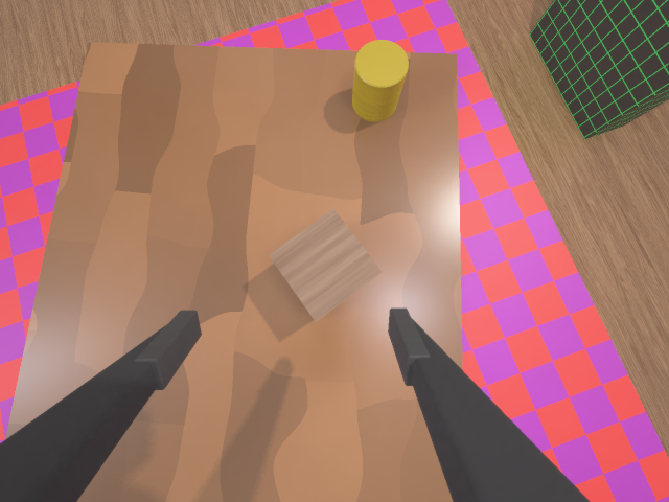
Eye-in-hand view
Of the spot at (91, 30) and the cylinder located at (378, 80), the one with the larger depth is the spot at (91, 30).
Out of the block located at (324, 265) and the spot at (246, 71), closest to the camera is the block located at (324, 265).
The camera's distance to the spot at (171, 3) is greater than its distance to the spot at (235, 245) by 1.1 m.
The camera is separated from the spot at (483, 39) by 1.2 m.
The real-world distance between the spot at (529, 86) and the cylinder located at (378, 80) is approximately 1.4 m.
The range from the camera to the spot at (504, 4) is 1.3 m.
